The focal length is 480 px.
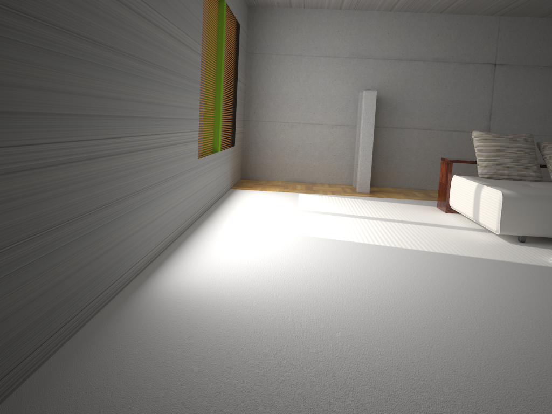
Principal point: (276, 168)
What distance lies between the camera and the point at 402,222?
556cm

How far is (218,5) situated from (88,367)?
16.3ft

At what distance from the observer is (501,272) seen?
3797 millimetres

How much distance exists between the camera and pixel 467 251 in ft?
14.4

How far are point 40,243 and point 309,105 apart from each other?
7.06 meters

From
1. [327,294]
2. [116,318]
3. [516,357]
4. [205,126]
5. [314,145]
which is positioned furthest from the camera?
[314,145]

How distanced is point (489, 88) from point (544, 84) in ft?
3.13

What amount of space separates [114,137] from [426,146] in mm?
6981

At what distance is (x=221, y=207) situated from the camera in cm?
592

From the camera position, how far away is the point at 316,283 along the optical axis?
10.8 feet

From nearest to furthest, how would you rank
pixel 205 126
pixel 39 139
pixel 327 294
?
pixel 39 139 → pixel 327 294 → pixel 205 126

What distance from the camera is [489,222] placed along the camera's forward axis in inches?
196

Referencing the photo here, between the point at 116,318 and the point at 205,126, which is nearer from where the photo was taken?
the point at 116,318

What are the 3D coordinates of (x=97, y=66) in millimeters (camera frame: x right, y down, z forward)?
(-919, -528, 2457)

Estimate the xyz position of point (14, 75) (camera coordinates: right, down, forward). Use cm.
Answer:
(-96, -34, 176)

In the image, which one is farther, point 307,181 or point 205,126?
point 307,181

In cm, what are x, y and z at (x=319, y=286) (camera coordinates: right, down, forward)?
(30, 80, 325)

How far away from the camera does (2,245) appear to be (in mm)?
1742

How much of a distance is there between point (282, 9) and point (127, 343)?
733cm

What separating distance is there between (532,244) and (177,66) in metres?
3.87

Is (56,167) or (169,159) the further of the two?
(169,159)

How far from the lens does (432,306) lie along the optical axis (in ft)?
9.79

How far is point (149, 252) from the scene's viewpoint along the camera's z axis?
3.50 metres
